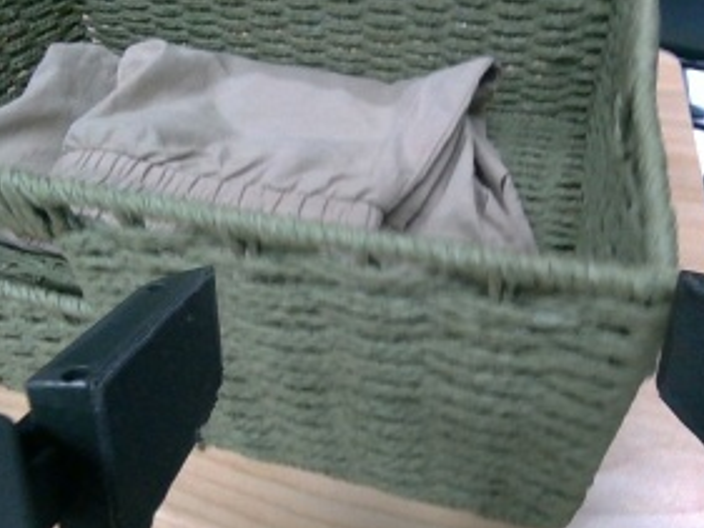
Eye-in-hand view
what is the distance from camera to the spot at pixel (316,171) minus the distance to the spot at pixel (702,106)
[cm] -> -109.6
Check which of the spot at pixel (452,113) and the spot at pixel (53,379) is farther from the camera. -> spot at pixel (452,113)
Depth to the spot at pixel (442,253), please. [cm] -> 10.8
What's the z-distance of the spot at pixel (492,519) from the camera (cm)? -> 18.0
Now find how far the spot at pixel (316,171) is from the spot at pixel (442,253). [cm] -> 17.1
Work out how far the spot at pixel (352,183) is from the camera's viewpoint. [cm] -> 25.8
